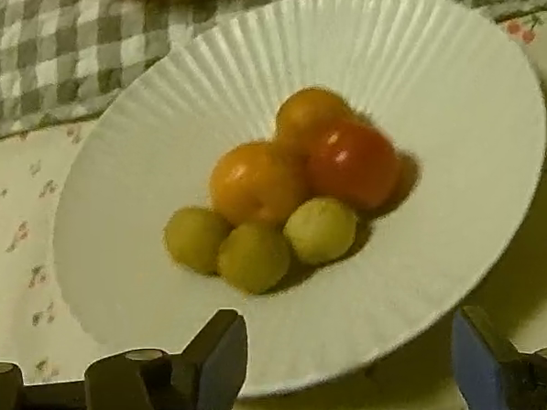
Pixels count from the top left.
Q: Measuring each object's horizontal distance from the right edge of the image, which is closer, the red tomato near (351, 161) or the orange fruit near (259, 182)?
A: The red tomato.
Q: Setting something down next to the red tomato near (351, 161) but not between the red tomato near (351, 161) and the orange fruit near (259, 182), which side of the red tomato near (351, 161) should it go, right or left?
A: Right.
